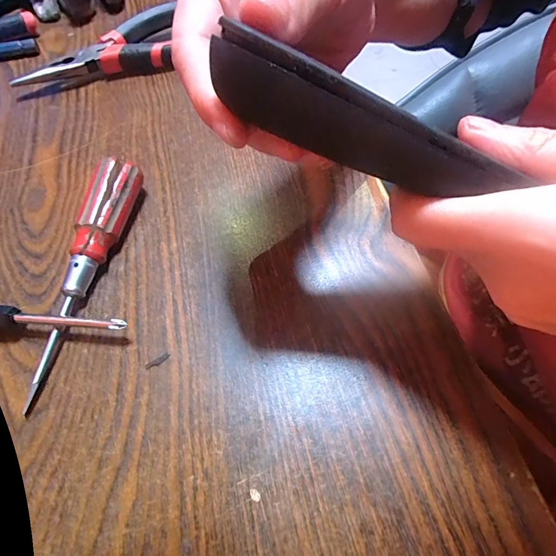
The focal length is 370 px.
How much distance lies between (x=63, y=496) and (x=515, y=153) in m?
0.21

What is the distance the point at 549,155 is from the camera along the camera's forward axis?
0.11 meters

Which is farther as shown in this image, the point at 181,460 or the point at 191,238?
the point at 191,238

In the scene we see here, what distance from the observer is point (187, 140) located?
25.8cm

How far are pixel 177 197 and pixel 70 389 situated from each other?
124 millimetres

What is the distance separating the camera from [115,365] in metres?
0.18

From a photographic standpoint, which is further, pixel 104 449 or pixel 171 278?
pixel 171 278

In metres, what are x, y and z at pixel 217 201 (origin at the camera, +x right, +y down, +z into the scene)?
(-0.038, -0.048, 0.229)

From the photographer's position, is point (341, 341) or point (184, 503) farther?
point (341, 341)

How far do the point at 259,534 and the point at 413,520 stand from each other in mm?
62

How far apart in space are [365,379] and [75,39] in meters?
0.37

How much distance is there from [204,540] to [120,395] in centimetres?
7.3

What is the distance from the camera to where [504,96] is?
1.578 ft

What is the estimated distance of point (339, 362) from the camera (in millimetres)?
177

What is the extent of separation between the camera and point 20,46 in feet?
1.00

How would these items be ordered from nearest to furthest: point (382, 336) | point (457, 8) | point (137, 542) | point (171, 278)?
point (137, 542), point (382, 336), point (171, 278), point (457, 8)

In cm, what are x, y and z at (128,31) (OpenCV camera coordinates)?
(-12.0, -19.7, 29.4)

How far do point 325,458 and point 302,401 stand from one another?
0.084 feet

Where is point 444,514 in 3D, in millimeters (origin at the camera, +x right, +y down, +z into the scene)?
(66, 95, 147)

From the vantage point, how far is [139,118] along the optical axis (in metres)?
0.27

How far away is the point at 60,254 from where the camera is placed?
0.21 m

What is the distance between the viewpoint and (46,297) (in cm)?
20.2

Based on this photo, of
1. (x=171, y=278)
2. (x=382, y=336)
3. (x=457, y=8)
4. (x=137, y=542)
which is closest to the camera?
(x=137, y=542)
